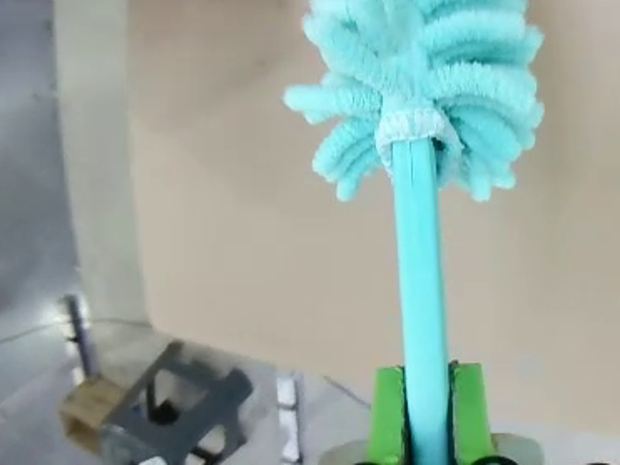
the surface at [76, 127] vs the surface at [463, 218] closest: surface at [463, 218]
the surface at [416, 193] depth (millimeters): 129
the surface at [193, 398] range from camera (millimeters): 1961
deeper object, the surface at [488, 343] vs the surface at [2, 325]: surface at [2, 325]
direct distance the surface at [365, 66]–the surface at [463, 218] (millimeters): 408
